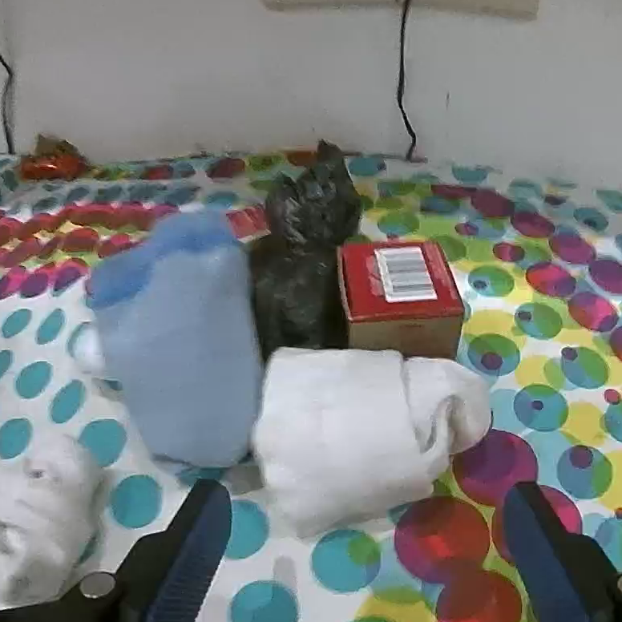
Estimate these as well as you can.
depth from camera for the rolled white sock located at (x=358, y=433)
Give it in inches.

5.7 in

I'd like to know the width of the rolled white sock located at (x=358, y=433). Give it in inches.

2.9 in

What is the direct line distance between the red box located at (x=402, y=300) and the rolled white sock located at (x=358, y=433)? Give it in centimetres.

5.9 cm

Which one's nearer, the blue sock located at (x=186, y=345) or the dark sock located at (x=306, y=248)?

the blue sock

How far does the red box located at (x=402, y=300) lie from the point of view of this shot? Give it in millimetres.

182 mm

